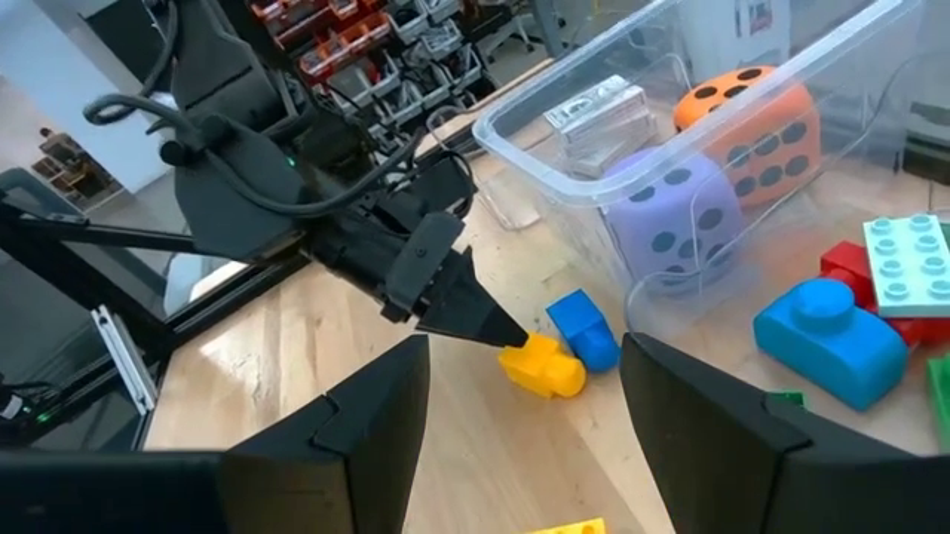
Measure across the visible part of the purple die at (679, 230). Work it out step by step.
True size ≈ 7.8 cm
Edge pixels: (627, 262), (736, 198)
Size in the image = √((736 - 627)² + (262 - 198)²) = 126 px
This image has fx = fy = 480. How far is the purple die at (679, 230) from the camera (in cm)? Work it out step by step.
Distance = focal length × true size / size in the image = 480 × 7.8 / 126 = 29.7 cm
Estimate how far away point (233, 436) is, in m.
0.477
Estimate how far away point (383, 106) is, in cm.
220.8
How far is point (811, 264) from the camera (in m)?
0.324
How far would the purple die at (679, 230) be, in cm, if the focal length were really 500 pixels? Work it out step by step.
Distance = focal length × true size / size in the image = 500 × 7.8 / 126 = 31.0 cm
